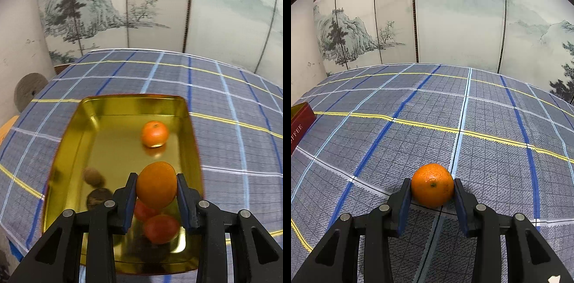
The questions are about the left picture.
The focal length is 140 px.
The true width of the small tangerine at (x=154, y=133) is 1.6 inches.
